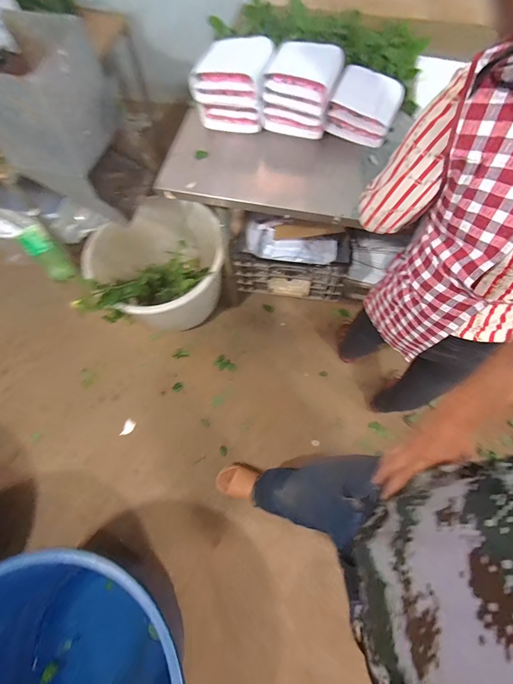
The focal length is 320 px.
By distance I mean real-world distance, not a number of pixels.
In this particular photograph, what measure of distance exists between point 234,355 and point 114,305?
21.96 inches

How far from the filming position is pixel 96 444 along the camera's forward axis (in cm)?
131.4

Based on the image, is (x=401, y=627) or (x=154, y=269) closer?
(x=401, y=627)

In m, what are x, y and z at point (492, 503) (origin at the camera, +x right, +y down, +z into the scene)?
(0.185, 0.127, 0.253)

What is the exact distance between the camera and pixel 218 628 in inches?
41.41

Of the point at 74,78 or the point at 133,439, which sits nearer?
the point at 74,78

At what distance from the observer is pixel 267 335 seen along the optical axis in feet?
4.877

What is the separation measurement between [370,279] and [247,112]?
0.691 meters

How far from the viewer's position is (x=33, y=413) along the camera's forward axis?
132.8 cm

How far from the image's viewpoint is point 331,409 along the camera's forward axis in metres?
1.366

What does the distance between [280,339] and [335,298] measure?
371 mm

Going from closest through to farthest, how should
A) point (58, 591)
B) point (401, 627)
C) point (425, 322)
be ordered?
point (401, 627) → point (425, 322) → point (58, 591)

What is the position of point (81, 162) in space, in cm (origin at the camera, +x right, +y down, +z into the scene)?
(-47.8, -49.0, 88.3)

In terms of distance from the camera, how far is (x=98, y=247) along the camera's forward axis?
52.16 inches

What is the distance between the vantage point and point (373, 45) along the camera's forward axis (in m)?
0.973

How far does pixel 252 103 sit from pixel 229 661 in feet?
5.433

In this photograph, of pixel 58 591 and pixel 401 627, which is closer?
pixel 401 627

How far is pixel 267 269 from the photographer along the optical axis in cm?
109.2

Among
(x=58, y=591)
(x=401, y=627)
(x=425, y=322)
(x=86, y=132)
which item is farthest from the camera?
(x=58, y=591)

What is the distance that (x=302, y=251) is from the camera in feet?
3.652

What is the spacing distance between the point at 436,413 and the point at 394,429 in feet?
2.879

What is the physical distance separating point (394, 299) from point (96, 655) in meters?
1.446

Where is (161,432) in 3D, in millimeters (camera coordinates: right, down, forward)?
(-397, 379, 1346)
